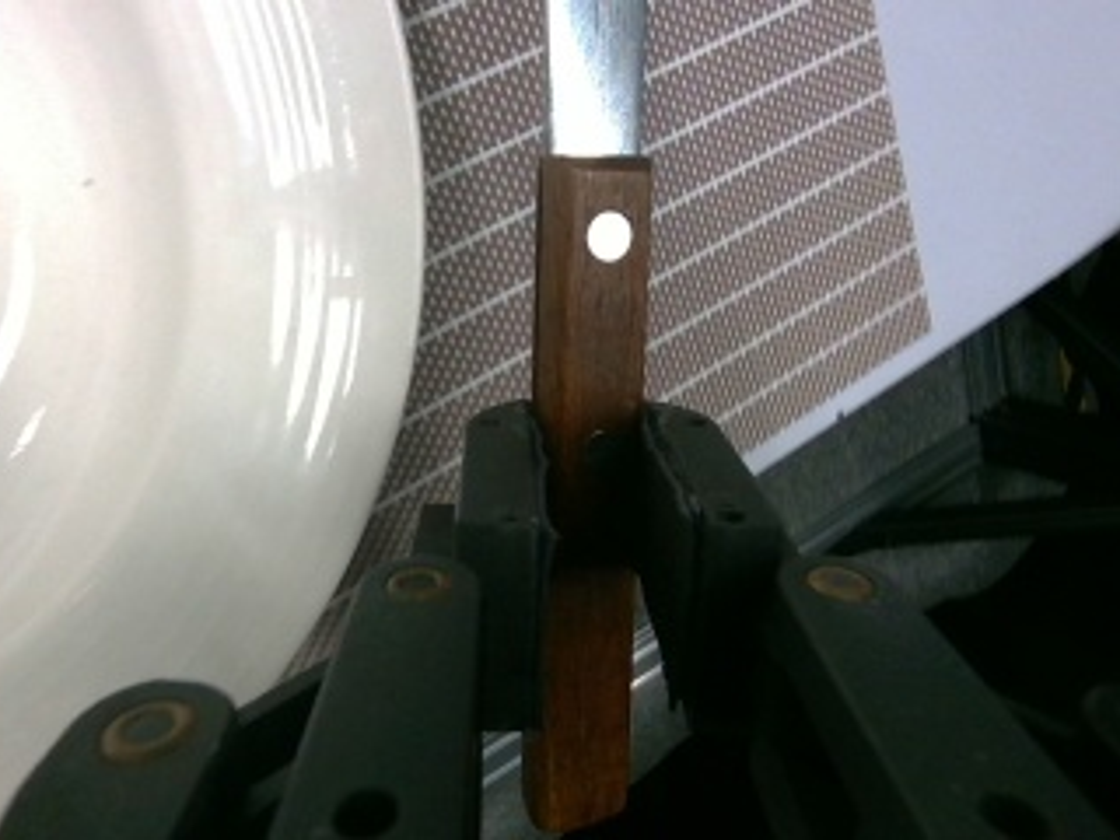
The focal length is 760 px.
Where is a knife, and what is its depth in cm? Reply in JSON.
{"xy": [596, 169], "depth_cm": 8.1}
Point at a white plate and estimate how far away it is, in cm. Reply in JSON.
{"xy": [103, 187], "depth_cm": 10.6}
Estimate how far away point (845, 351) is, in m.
0.189
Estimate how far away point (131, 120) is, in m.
0.102
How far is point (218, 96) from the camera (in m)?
0.098
